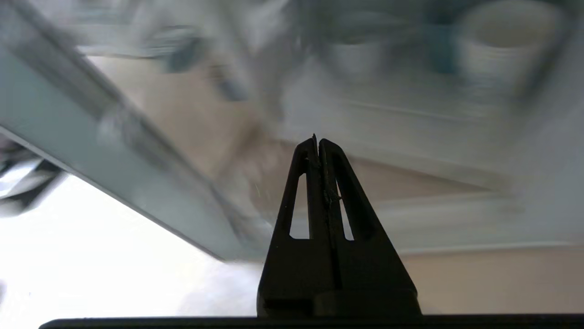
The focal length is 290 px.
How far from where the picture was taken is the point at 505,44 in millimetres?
278

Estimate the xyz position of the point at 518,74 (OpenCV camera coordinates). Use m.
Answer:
(0.214, -0.085, 0.280)

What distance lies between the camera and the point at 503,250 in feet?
1.018

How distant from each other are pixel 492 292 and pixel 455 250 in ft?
0.164

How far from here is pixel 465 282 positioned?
12.07 inches

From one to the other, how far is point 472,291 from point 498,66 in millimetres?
225

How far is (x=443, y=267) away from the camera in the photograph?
1.052 ft

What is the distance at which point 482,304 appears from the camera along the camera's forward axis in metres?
0.292

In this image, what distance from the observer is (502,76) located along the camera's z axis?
287 mm

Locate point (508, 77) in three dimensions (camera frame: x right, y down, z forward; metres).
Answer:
(0.209, -0.084, 0.285)

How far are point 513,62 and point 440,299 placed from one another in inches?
9.58

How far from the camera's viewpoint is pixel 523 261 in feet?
0.983

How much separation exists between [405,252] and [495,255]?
9.0cm

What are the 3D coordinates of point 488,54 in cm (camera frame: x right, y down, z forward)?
(18.8, -10.6, 28.3)

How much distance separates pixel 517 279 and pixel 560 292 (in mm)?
33

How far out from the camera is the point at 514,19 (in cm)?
27.8

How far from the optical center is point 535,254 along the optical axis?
29.9 centimetres
